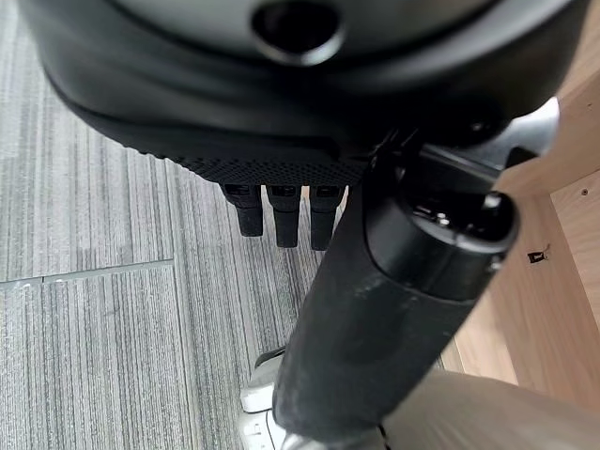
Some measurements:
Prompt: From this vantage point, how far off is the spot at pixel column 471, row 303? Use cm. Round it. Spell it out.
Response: Six centimetres

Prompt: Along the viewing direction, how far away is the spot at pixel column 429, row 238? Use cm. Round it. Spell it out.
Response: Five centimetres

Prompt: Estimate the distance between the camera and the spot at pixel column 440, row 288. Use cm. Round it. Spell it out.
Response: Six centimetres

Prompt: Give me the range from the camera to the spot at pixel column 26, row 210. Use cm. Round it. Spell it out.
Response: Fifty-six centimetres

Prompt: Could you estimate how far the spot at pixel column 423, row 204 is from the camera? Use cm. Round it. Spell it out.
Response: Six centimetres

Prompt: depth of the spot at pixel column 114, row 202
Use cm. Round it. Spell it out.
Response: Fifty-eight centimetres

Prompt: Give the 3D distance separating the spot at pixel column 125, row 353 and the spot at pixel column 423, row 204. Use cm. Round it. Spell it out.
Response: Sixty-one centimetres

